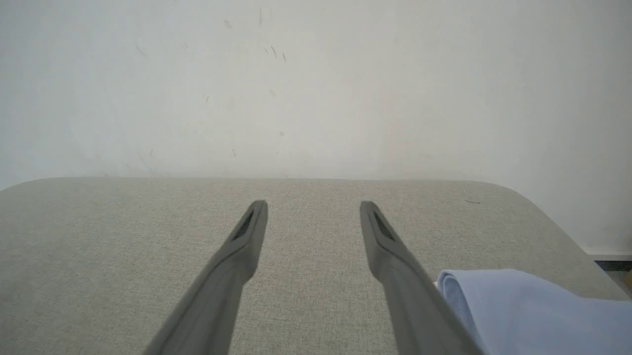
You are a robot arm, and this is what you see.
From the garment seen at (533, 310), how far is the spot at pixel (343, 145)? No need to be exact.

About 17 in

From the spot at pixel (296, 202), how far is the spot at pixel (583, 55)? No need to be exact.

About 22 in

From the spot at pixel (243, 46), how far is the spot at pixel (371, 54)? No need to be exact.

About 9 in

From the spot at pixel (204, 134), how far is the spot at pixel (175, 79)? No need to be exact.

About 5 in

